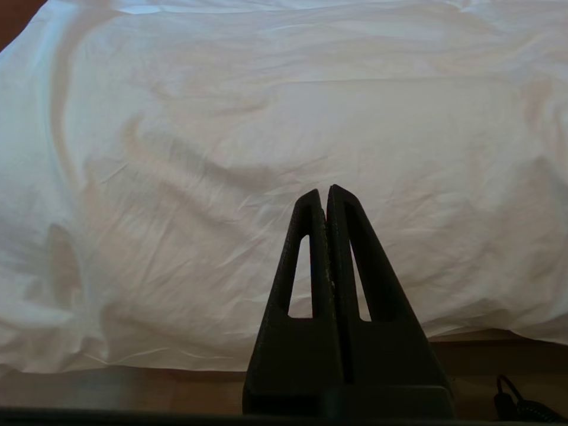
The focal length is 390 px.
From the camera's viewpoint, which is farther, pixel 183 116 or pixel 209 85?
pixel 209 85

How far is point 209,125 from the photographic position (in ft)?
1.221

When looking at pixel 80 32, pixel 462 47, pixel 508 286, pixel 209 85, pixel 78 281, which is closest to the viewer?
pixel 508 286

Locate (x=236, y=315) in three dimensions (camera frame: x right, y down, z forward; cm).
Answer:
(-4.5, 9.7, 36.7)

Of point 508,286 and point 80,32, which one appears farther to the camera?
point 80,32

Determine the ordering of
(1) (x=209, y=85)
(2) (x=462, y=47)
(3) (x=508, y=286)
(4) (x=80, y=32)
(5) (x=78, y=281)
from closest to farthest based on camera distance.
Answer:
1. (3) (x=508, y=286)
2. (5) (x=78, y=281)
3. (1) (x=209, y=85)
4. (2) (x=462, y=47)
5. (4) (x=80, y=32)

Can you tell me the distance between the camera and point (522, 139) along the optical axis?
0.334 m

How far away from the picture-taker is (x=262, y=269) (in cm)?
36.2

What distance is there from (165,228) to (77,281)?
110 mm

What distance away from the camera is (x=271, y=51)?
472 mm

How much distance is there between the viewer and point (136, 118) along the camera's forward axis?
0.376 metres

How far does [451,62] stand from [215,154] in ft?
0.922

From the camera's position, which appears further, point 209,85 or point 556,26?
point 556,26

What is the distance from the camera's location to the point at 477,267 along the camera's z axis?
33.9 cm

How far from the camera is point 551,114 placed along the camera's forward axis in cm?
35.2

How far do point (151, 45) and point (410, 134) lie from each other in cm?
34.3

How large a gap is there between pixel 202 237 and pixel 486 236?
253mm

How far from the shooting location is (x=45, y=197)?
1.175ft

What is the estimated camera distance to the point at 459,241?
333 mm

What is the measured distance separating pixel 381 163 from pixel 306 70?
0.152m

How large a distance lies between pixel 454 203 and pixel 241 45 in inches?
12.83

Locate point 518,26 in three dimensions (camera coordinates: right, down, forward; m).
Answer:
(0.305, -0.243, 0.500)

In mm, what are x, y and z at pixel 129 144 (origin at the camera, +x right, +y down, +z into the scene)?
(-143, -64, 364)
